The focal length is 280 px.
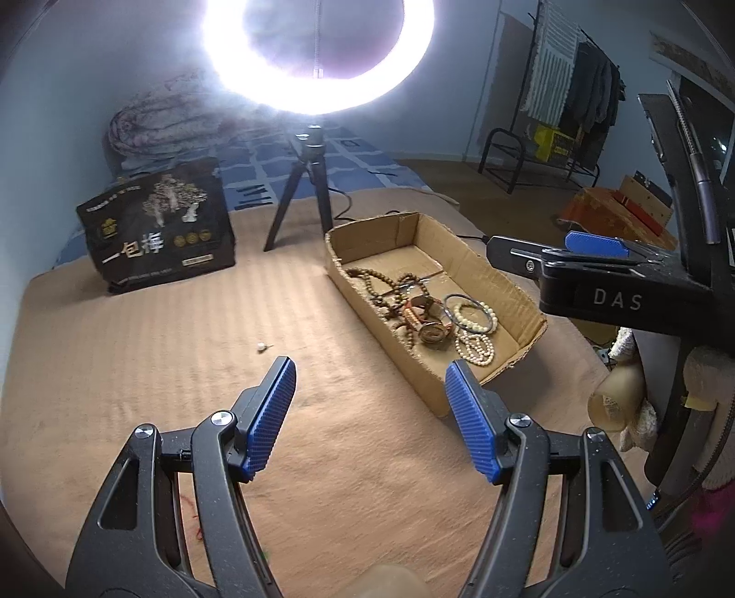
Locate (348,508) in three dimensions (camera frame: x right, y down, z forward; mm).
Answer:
(-17, 187, 189)

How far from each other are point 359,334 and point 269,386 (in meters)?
0.238

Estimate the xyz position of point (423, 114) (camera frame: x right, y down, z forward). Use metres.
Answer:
(0.377, -1.190, 1.634)

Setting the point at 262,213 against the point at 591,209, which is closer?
the point at 262,213

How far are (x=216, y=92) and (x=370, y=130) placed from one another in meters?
1.097

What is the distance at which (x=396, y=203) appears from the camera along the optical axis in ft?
1.896

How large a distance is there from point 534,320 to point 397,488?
0.798 feet

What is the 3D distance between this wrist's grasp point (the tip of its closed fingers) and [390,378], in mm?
171

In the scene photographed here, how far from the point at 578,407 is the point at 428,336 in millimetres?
234

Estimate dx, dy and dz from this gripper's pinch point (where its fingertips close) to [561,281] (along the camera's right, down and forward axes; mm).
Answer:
(70, -38, -45)

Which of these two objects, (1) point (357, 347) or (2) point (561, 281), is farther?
(1) point (357, 347)

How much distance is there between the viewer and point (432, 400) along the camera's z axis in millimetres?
252

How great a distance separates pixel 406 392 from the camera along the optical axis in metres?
0.280

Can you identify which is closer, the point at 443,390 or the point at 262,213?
the point at 443,390

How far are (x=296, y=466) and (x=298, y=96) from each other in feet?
1.263

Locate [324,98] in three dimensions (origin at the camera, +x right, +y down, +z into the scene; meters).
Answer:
(-0.052, -0.226, 0.276)

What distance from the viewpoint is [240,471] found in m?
0.059

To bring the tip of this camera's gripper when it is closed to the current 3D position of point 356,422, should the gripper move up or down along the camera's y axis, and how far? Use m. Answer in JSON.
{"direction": "down", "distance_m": 0.092}

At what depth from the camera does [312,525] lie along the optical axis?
17.3 cm

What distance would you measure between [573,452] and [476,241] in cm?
50.0

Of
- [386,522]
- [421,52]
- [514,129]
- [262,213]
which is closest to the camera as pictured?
[386,522]

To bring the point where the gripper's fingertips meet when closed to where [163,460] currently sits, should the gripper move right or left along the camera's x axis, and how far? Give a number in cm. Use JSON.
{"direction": "left", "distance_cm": 6.1}

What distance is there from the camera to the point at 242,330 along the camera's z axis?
0.310 m

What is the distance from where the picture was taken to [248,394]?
0.289 feet

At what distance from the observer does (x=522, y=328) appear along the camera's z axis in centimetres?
32.2

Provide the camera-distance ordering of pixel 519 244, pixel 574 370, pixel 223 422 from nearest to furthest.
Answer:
pixel 223 422 → pixel 519 244 → pixel 574 370

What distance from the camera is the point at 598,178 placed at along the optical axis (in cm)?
207.2
